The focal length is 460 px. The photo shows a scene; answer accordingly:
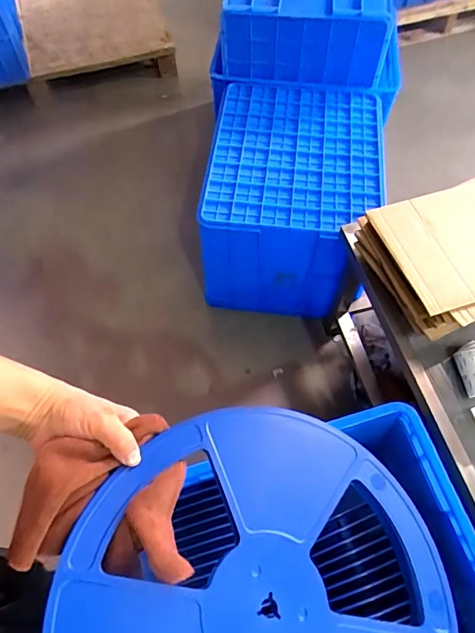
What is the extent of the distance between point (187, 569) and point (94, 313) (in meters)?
1.30

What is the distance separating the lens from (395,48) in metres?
1.27

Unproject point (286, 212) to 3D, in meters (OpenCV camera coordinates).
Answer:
(0.122, -0.258, 1.127)

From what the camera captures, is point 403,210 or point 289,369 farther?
point 289,369

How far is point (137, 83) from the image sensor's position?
1.89 meters

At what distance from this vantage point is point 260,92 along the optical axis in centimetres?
131.9

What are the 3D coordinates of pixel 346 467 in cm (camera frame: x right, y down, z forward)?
(10.2, 14.1, 42.7)

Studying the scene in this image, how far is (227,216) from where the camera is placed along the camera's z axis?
111.3 centimetres

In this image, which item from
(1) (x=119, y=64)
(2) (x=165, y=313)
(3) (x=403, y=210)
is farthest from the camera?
(1) (x=119, y=64)

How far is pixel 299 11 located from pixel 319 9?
0.06 metres

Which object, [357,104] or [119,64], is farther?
[119,64]

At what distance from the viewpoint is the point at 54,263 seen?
5.143 ft

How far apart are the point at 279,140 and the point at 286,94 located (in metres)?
0.18

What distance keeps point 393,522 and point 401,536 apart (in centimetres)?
1.3

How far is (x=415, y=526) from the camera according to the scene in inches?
16.39

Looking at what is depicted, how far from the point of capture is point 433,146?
153.7 cm

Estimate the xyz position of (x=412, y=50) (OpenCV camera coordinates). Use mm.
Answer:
(769, -1172, 2003)

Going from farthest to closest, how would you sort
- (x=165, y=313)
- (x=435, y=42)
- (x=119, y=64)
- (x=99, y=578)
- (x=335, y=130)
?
(x=435, y=42), (x=119, y=64), (x=165, y=313), (x=335, y=130), (x=99, y=578)

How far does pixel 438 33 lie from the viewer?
201.7cm

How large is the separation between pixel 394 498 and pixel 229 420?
17.0 cm

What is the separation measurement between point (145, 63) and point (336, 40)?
2.998 feet

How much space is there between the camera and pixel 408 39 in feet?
6.72
